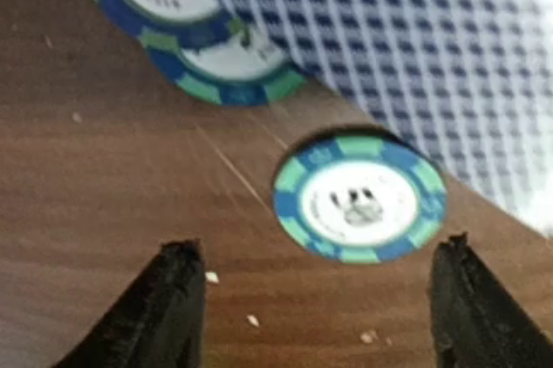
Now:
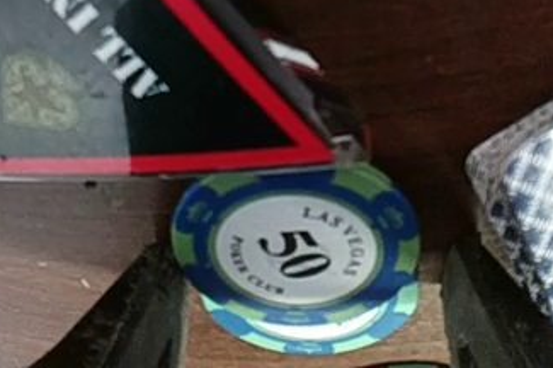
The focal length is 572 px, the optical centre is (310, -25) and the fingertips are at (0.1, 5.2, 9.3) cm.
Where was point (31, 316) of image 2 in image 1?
[8, 102]
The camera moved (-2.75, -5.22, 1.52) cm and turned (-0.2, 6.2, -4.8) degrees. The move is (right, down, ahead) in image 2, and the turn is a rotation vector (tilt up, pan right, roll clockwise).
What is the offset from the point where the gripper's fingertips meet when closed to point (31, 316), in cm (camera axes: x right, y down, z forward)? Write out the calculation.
Match in image 1: (8, 102)
Lens distortion: too large to triangulate
Estimated depth ≈ 10.3 cm
Right of the camera ≈ -6.3 cm
Down from the camera ≈ 7.7 cm
From the fingertips = (right, down, depth) - fingertips = (-6.3, 7.7, 10.3) - (0.1, 5.2, 9.3) = (-6.4, 2.5, 1.0) cm
Would closing now pinch that exact spot? no
